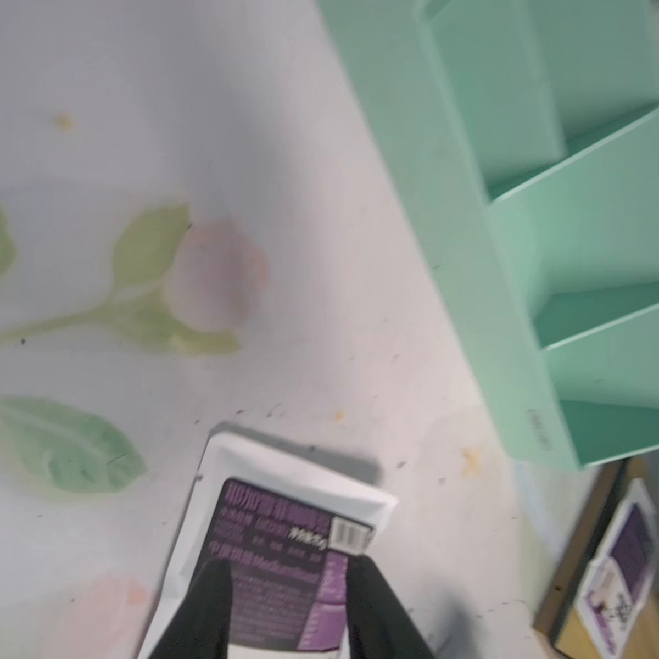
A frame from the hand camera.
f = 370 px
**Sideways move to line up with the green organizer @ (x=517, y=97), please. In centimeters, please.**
It's 10 cm right.

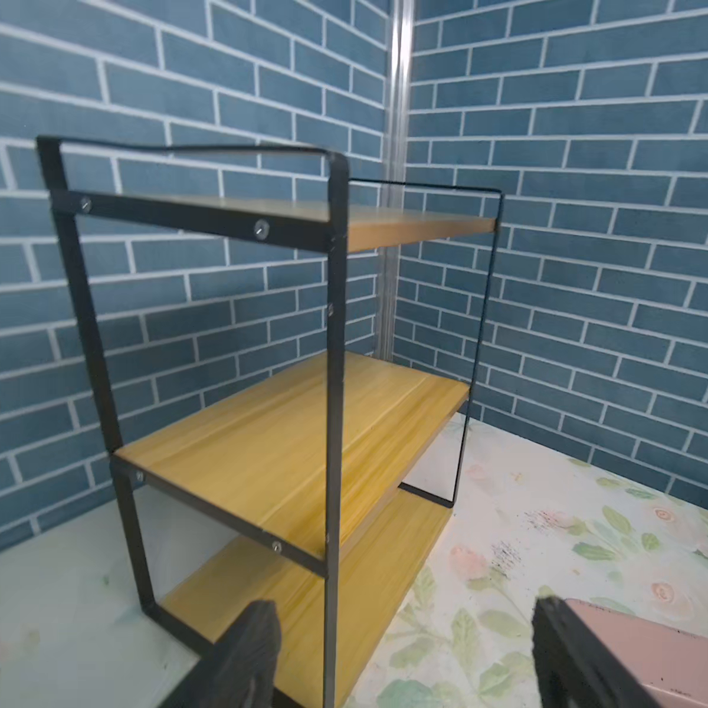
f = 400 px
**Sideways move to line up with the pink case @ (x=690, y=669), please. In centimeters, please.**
It's 25 cm right.

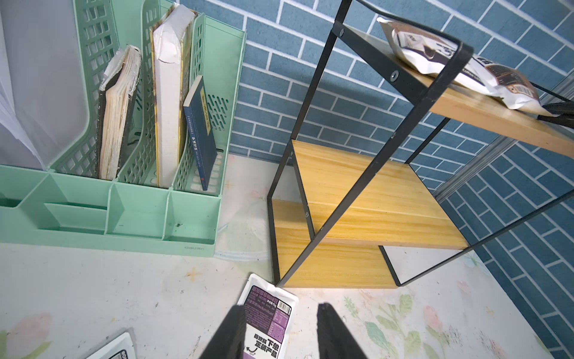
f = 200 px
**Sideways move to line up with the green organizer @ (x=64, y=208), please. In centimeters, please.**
It's 32 cm left.

